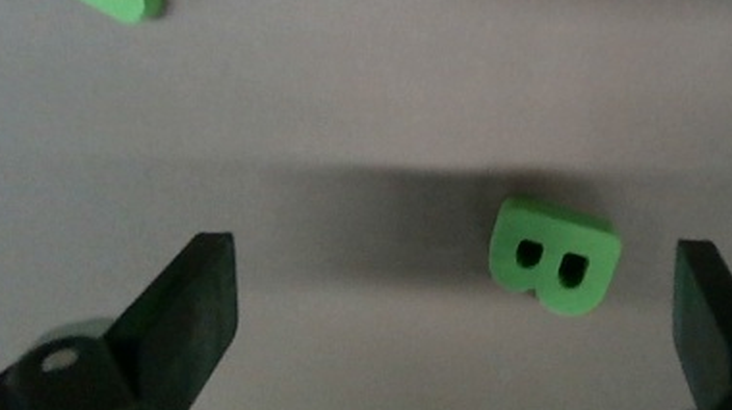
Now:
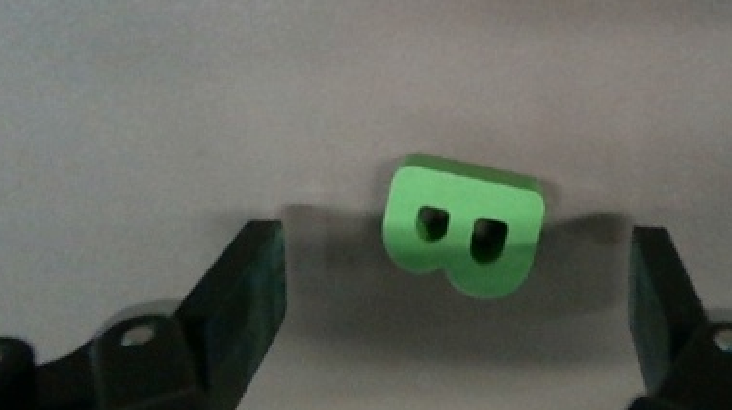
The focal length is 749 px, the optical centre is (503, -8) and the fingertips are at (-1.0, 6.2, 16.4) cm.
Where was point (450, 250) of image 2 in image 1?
[541, 276]
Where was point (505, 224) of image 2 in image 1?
[587, 258]
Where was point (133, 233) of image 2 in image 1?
[280, 241]
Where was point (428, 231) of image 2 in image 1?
[525, 260]
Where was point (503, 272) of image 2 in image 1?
[583, 295]
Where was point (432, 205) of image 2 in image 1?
[530, 239]
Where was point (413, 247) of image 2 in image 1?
[512, 271]
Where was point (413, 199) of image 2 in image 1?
[514, 234]
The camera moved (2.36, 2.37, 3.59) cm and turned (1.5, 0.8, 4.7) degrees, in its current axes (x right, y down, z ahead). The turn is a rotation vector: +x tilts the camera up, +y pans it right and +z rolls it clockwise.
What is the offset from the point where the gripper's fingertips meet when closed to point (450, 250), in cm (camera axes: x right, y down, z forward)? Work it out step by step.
In image 1: (541, 276)
Lens distortion: small
Corrected for the turn = (541, 276) rotated by (-1.5, -0.8, -4.7) degrees = (555, 295)
Parallax in x = 555 - 450 = 105 px
Pixels from centre = 555 - 503 = 52 px
Depth = (focal length × move right - pixels from centre × move ahead) / parallax = (749 × 2.36 - 52 × 3.59) / 105 = (1767.64 - 186.68) / 105 = 1580.96 / 105 = 15.1 cm
Right of the camera = (x - centre x) × depth / focal length = (450 - 503) × 15.1 / 749 = -1.1 cm
Down from the camera = (y - centre y) × depth / focal length = (250 - (-8)) × 15.1 / 749 = 5.2 cm
Offset = (right, down, depth) - fingertips = (-1.1, 5.2, 15.1) - (-1.0, 6.2, 16.4) = (-0.1, -1.0, -1.3) cm
Would the fingertips close on that exact spot? maybe
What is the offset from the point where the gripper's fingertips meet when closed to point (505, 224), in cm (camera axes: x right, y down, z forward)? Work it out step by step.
In image 1: (587, 258)
Lens distortion: small
Corrected for the turn = (587, 258) rotated by (-1.5, -0.8, -4.7) degrees = (600, 272)
Parallax in x = 600 - 505 = 95 px
Pixels from centre = 600 - 503 = 97 px
Depth = (focal length × move right - pixels from centre × move ahead) / parallax = (749 × 2.36 - 97 × 3.59) / 95 = (1767.64 - 348.23) / 95 = 1419.41 / 95 = 14.9 cm
Right of the camera = (x - centre x) × depth / focal length = (505 - 503) × 14.9 / 749 = 0.0 cm
Down from the camera = (y - centre y) × depth / focal length = (224 - (-8)) × 14.9 / 749 = 4.6 cm
Offset = (right, down, depth) - fingertips = (0.0, 4.6, 14.9) - (-1.0, 6.2, 16.4) = (1.0, -1.6, -1.5) cm
Would the fingertips close on that exact spot? maybe
